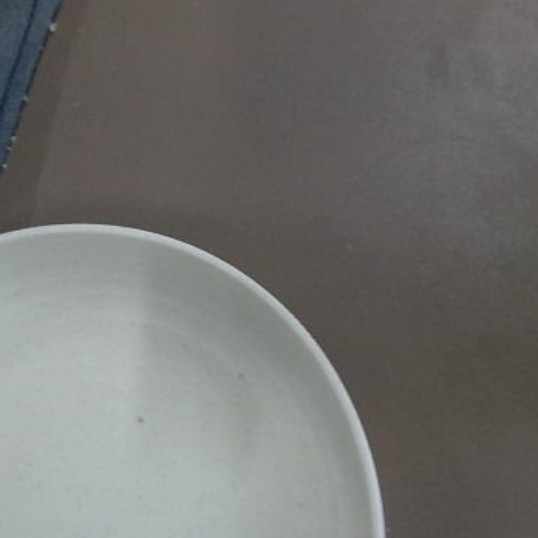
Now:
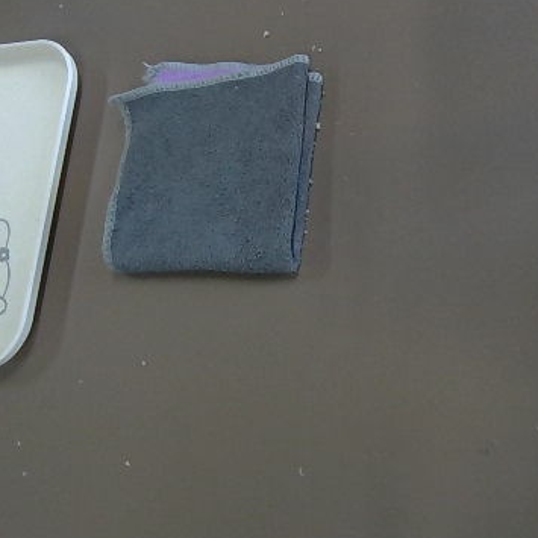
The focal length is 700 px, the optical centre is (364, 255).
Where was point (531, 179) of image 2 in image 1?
[321, 152]
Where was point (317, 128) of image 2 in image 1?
[50, 29]
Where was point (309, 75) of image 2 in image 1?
out of view
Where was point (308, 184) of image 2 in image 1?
[21, 101]
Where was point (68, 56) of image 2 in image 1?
out of view
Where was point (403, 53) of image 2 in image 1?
out of view
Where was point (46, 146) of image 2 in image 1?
out of view
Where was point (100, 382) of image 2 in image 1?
out of view
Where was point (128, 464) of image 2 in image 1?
out of view
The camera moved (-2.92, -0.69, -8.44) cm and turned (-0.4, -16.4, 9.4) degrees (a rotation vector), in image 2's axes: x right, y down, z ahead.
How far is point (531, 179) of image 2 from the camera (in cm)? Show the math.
Same point in image 1: (321, 152)
Lens distortion: small
With the camera's turn undone = (321, 152) rotated by (0.4, 16.4, -9.4) degrees = (506, 137)
Disparity in y = 137 - 179 = -42 px
Pixels from centre = 137 - 255 = -118 px
Depth = (focal length · move down - pixels from centre · move ahead) / disparity = (700 · (-0.69) - (-118) · (-8.44)) / (-42) = (-483 - 995.92) / (-42) = -1478.92 / (-42) = 35.2 cm
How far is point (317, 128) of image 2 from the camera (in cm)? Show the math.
Same point in image 1: (50, 29)
Lens distortion: small
With the camera's turn undone = (50, 29) rotated by (0.4, 16.4, -9.4) degrees = (238, 77)
Disparity in x = 238 - 317 = -79 px
Pixels from centre = 238 - 364 = -126 px
Depth = (focal length · move right - pixels from centre · move ahead) / disparity = (700 · (-2.92) - (-126) · (-8.44)) / (-79) = (-2044 - 1063.44) / (-79) = -3107.44 / (-79) = 39.3 cm
